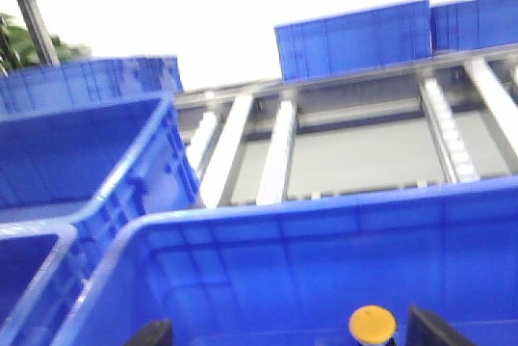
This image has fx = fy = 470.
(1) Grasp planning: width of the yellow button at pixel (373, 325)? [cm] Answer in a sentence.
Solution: To grasp the yellow button at pixel (373, 325), the gripper must open about 3.8 cm.
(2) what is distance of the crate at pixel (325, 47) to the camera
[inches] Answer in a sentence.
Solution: The camera sees the crate at pixel (325, 47) at a depth of 53.4 in.
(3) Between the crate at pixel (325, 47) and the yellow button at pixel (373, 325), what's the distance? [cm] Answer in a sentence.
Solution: A straight line from the crate at pixel (325, 47) to the yellow button at pixel (373, 325) would be 112.0 cm long.
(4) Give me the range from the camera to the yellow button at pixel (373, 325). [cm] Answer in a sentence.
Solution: The camera is separated from the yellow button at pixel (373, 325) by 39.9 cm.
